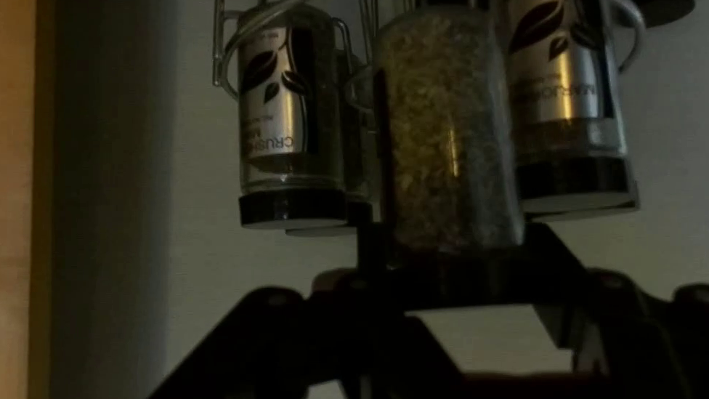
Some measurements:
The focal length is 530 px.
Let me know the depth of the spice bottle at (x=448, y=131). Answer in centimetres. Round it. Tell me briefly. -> From the viewpoint of this photo, the spice bottle at (x=448, y=131) is 15 cm away.
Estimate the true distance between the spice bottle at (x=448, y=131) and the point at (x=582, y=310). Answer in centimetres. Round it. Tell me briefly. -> The spice bottle at (x=448, y=131) and the point at (x=582, y=310) sit about 6 cm from each other.
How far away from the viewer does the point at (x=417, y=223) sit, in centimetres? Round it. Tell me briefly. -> The range from the camera to the point at (x=417, y=223) is 15 cm.
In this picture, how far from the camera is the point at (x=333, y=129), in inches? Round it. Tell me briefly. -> From the viewpoint of this photo, the point at (x=333, y=129) is 9 in away.
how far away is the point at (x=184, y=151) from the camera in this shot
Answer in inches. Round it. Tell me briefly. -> The range from the camera to the point at (x=184, y=151) is 12 in.
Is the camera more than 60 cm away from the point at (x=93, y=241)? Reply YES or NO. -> NO
